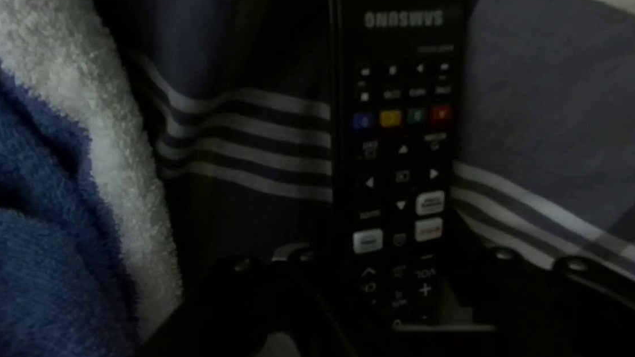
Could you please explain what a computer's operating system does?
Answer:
It manages the computer's hardware and lets other programs run on it.
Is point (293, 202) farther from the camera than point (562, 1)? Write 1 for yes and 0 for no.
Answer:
1
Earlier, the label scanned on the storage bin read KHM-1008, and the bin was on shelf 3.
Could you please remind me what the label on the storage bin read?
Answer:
KHM-1008
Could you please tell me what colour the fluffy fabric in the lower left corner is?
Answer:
Blue
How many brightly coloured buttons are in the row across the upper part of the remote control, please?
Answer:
Four
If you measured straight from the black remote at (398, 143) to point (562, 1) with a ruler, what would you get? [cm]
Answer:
5.9 centimetres.
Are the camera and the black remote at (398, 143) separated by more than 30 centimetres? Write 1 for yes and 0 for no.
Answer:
0
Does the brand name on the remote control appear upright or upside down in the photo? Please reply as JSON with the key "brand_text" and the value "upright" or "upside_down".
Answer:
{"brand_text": "upside_down"}
